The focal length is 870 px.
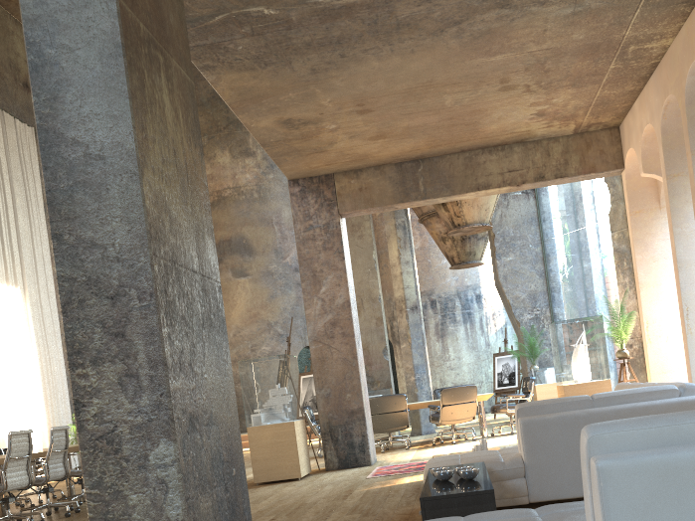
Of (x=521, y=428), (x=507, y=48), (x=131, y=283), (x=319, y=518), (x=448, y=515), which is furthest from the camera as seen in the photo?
(x=507, y=48)

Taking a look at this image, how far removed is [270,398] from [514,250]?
976 cm

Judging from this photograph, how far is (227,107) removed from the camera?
26300mm

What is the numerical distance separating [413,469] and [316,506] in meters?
2.47

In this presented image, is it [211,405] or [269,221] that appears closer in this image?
[211,405]

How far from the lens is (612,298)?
29.8 meters

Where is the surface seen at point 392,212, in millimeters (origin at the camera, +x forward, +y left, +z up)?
(17765, -891, 930)

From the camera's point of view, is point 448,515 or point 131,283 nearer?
point 131,283

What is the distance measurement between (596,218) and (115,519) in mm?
26665

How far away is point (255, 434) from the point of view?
10.5 meters

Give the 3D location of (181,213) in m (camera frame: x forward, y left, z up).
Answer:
(4.40, 0.82, 0.22)

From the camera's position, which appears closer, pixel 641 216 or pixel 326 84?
pixel 326 84

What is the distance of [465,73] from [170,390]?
19.1 feet

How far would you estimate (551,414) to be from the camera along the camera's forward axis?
583cm

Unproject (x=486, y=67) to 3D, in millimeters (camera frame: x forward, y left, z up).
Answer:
(8679, -1319, 1798)

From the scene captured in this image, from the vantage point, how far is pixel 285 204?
26.3m

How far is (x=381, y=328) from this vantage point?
18.4 metres

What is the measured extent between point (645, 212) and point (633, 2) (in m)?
4.10

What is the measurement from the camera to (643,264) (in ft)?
36.5

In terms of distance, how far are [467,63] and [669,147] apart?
248 centimetres

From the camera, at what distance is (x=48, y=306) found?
21677 mm

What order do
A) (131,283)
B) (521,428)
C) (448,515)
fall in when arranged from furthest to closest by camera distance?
(521,428)
(448,515)
(131,283)

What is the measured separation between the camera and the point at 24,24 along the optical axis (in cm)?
405
